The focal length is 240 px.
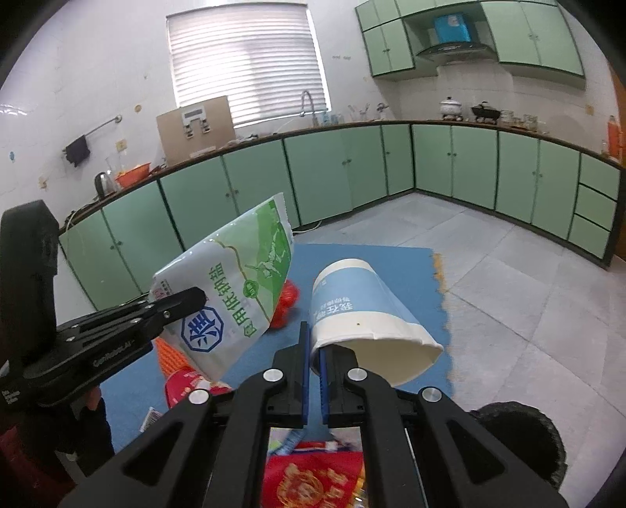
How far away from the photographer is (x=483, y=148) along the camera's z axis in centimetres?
139.5

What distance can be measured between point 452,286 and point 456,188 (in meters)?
1.280

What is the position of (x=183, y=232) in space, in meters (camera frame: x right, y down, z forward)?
(-0.853, -0.223, 1.390)

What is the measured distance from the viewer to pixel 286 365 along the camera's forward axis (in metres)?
0.091

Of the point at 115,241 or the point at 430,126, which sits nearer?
the point at 115,241

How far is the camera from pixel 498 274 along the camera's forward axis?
102.6 centimetres

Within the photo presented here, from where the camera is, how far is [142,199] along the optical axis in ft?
3.811

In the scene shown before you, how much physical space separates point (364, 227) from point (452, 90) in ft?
6.212

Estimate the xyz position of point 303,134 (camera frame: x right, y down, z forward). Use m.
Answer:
(-0.079, -0.930, 1.507)

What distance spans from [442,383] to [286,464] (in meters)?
0.178

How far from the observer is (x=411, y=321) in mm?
116

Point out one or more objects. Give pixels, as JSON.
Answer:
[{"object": "black bin bag", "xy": [520, 442]}]

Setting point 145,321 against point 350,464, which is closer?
point 145,321

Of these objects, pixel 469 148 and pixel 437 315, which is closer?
pixel 437 315

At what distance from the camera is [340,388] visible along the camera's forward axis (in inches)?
3.04

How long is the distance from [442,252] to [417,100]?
209.8cm

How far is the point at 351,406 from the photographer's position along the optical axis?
6.9 cm

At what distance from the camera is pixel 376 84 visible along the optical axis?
2.109 metres
